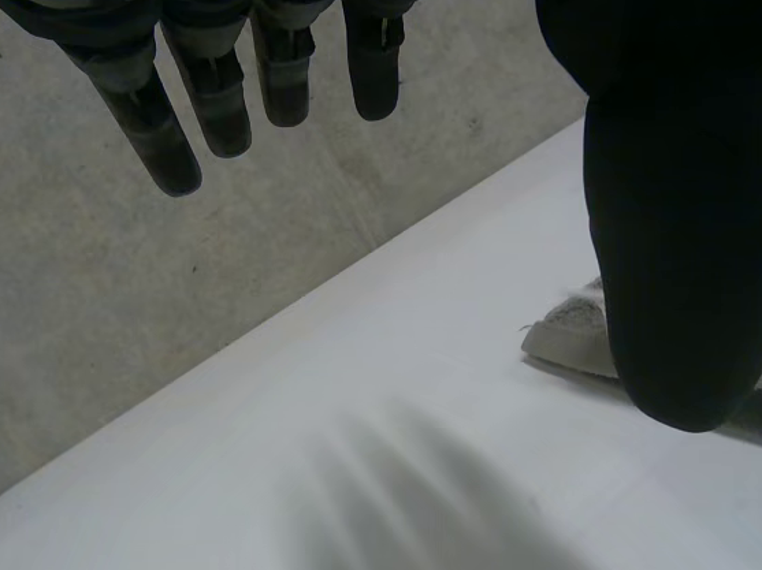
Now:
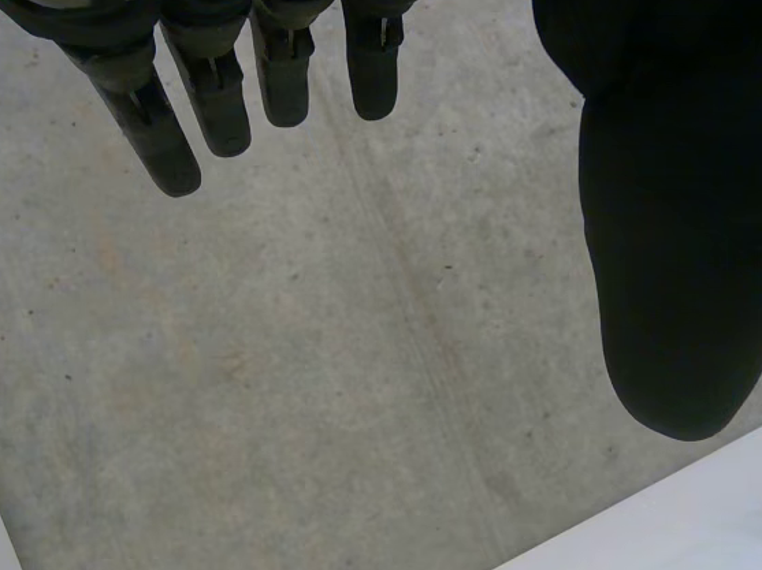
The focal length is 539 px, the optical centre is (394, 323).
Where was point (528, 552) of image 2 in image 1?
[396, 238]
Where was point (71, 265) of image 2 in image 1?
out of view
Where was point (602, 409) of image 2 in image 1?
[462, 74]
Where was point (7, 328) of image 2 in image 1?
out of view
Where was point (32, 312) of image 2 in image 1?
out of view
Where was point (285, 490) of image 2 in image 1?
[93, 190]
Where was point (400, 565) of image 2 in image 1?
[255, 265]
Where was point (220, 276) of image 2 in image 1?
out of view
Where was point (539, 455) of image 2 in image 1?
[397, 131]
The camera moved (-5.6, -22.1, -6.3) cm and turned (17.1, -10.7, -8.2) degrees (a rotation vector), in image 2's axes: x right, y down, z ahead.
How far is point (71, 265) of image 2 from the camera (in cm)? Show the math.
Same point in image 1: out of view, so can't triangulate
Estimated depth ~ 68.0 cm
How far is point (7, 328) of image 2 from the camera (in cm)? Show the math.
Same point in image 1: out of view, so can't triangulate
Estimated depth ~ 66.1 cm
